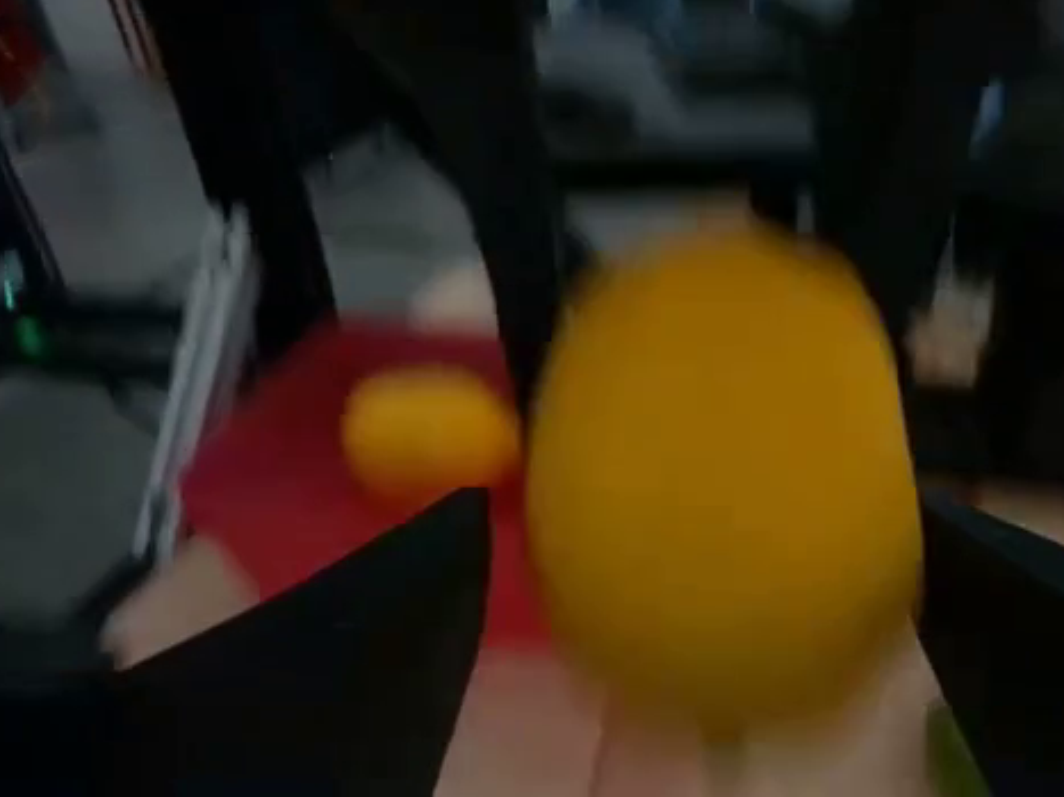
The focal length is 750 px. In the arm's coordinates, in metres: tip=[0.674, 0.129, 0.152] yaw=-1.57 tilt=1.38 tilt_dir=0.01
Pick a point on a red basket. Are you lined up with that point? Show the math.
Red basket: at (263, 524)
Where the gripper would land if lowered vertically: (706, 517)
Gap right in the image ≈ -0.138 m
Gap up in the image ≈ 0.102 m
Image right, in the arm's axes = (cos(yaw), sin(yaw)) = (cos(-1.57), sin(-1.57)) = (0.001, -1.000)
Image up, in the arm's axes = (-sin(yaw), cos(yaw)) = (1.000, 0.001)
Move = gap right × image right + gap up × image up = -0.138 × (0.001, -1.000) + 0.102 × (1.000, 0.001) = (0.102, 0.138) m
Goal = tip + move = (0.674, 0.129) + (0.102, 0.138) = (0.776, 0.267) m
Distance to move = √(0.102² + 0.138²) = 0.172 m
Lined up (within 0.02 m)? 0.172 ≥ 0.02, so no
